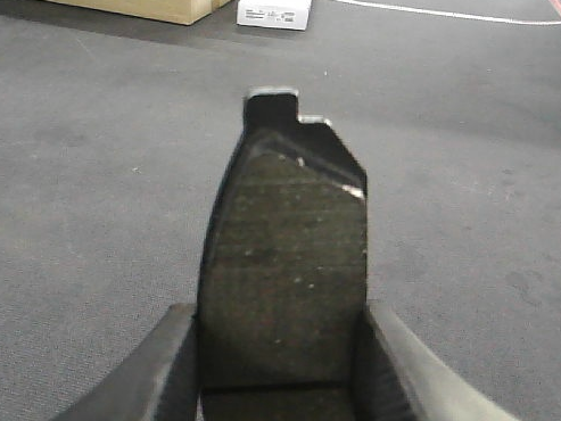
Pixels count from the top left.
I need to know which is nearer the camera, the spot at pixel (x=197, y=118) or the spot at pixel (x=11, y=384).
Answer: The spot at pixel (x=11, y=384).
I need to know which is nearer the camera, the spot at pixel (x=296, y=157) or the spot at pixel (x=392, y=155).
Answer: The spot at pixel (x=296, y=157).
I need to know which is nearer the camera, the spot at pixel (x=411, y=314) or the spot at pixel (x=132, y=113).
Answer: The spot at pixel (x=411, y=314).
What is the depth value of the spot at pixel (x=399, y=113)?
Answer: Approximately 82.2 cm.
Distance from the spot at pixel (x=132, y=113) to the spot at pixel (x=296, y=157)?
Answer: Approximately 68.7 cm.
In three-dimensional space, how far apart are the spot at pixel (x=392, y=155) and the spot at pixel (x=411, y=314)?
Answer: Approximately 28.5 cm.
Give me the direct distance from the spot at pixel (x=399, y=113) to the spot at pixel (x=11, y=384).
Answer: Approximately 61.9 cm.
